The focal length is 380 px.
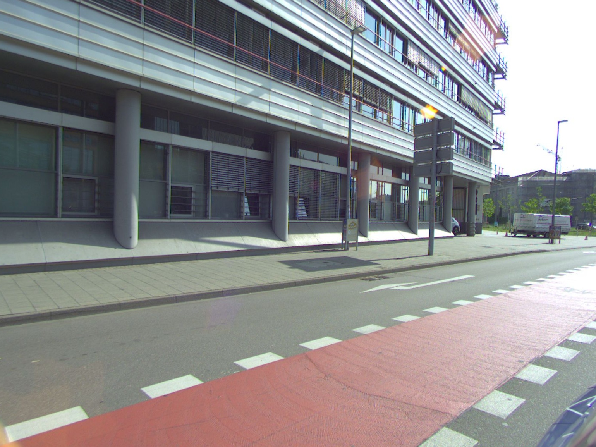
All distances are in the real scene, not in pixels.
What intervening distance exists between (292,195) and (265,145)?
238cm

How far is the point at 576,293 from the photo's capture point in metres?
8.43

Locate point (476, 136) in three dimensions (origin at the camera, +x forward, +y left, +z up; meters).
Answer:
(30.01, -13.39, 6.34)

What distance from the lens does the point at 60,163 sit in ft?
29.0

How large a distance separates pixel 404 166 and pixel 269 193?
38.6 ft

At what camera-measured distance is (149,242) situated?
33.3 feet

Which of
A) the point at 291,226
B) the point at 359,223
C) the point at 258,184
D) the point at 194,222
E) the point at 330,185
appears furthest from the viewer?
the point at 330,185

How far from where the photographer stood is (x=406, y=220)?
23496mm

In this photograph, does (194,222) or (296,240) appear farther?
(296,240)

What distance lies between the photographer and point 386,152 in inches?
755

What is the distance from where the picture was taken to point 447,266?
42.6 ft

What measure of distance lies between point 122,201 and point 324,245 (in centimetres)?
859

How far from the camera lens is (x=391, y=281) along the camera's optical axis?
9.77 meters

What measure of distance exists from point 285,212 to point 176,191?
13.3 ft

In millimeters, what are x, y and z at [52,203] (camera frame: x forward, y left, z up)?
(8943, 5964, 465)

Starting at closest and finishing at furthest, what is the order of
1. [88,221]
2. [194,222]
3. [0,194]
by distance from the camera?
[0,194] → [88,221] → [194,222]

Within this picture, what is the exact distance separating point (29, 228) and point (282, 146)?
8421 millimetres

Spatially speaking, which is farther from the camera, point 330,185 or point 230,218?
point 330,185

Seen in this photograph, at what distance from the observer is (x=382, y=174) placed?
2105cm

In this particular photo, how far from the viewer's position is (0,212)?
8.12 meters

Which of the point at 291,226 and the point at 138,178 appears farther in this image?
the point at 291,226

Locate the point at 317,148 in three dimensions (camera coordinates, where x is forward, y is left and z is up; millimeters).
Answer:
(16857, -821, 3166)

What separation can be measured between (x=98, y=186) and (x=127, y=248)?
5.89 ft
